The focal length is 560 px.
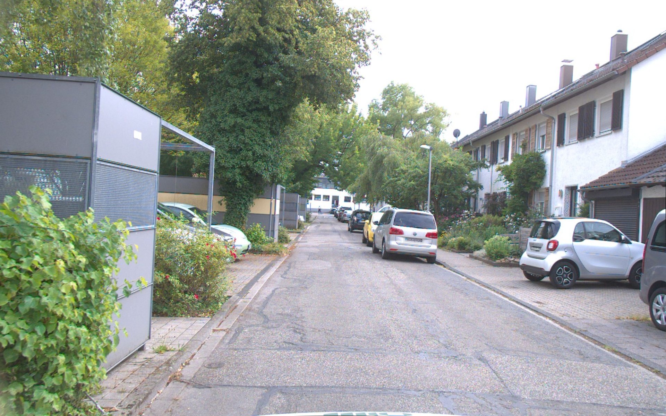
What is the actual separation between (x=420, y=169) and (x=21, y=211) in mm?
27036

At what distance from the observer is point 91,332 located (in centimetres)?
327

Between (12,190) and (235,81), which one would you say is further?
(235,81)

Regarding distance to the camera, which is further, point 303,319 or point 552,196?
point 552,196

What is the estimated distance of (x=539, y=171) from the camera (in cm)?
2341

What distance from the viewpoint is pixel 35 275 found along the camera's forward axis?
2.68 metres

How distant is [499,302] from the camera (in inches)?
407

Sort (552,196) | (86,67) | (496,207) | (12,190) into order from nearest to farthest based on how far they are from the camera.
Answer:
(12,190)
(86,67)
(552,196)
(496,207)

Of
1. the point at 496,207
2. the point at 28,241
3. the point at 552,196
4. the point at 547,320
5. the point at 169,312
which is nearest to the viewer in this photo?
the point at 28,241

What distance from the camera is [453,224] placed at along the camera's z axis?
94.7 ft

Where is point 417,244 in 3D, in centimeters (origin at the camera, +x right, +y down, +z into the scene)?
(247, 121, 1761)

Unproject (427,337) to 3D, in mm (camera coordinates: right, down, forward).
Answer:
(1084, 1548, 6822)

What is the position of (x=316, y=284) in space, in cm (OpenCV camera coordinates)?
(-46, 156, 1148)

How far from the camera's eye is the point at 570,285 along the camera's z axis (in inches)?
495

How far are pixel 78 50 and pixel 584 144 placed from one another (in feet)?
60.5

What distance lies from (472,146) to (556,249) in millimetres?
21832

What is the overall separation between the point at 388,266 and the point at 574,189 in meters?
9.70

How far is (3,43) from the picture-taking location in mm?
6248

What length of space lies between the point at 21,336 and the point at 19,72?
71.9 inches

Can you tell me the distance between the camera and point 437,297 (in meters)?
10.3

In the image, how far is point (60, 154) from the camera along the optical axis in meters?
4.09

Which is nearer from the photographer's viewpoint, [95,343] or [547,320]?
[95,343]

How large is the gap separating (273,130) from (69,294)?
15.9 m
